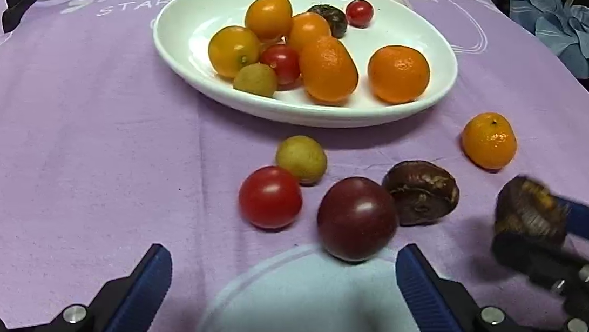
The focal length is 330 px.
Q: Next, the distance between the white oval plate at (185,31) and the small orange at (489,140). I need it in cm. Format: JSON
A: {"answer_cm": 25.5}
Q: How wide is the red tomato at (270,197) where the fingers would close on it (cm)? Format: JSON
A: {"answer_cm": 3.0}
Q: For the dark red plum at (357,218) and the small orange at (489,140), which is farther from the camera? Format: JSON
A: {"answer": "small orange"}
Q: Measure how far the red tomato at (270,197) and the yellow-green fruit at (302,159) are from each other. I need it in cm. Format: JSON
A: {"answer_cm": 3.1}
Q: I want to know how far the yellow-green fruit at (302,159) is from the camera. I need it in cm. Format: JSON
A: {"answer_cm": 17.2}
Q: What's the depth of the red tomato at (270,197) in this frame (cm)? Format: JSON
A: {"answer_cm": 15.1}
